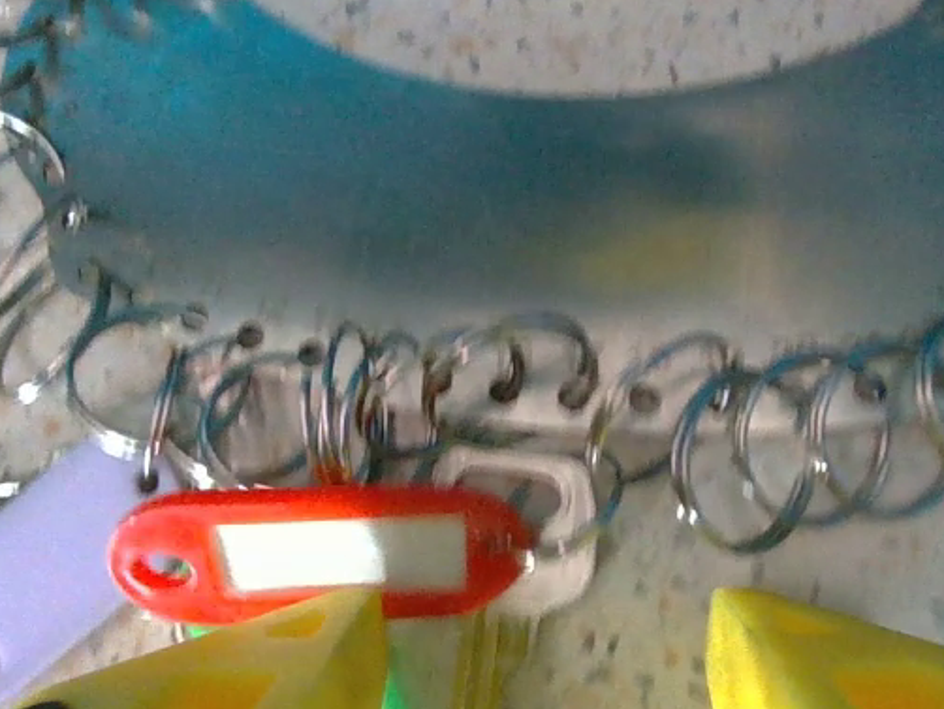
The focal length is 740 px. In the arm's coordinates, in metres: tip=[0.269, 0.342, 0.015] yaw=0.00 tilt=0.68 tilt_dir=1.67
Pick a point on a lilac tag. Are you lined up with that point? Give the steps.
Lilac tag: at (25, 580)
Going straight down, the gripper lands at: (548, 620)
Offset right in the image ~ -0.076 m
Offset up in the image ~ 0.004 m
Image right, in the arm's axes = (cos(yaw), sin(yaw)) = (cos(0.00), sin(0.00)) = (1.000, 0.000)
Image up, in the arm's axes = (-sin(yaw), cos(yaw)) = (0.000, 1.000)
Move = offset right * image right + offset up * image up = -0.076 * (1.000, 0.000) + 0.004 * (0.000, 1.000) = (-0.076, 0.004) m
New position = tip + move = (0.269, 0.342) + (-0.076, 0.004) = (0.193, 0.346) m
Length of the move = sqrt((-0.076)**2 + 0.004**2) = 0.076 m
Lined up (within 0.02 m)? 0.076 >= 0.02, so no
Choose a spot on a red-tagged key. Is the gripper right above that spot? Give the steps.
Red-tagged key: at (326, 555)
Going straight down, the gripper lands at: (548, 620)
Offset right in the image ~ -0.026 m
Offset up in the image ~ 0.009 m
Image right, in the arm's axes = (cos(yaw), sin(yaw)) = (cos(0.00), sin(0.00)) = (1.000, 0.000)
Image up, in the arm's axes = (-sin(yaw), cos(yaw)) = (0.000, 1.000)
Move = offset right * image right + offset up * image up = -0.026 * (1.000, 0.000) + 0.009 * (0.000, 1.000) = (-0.026, 0.009) m
New position = tip + move = (0.269, 0.342) + (-0.026, 0.009) = (0.243, 0.351) m
Length of the move = sqrt((-0.026)**2 + 0.009**2) = 0.028 m
Lined up (within 0.02 m)? 0.028 >= 0.02, so no
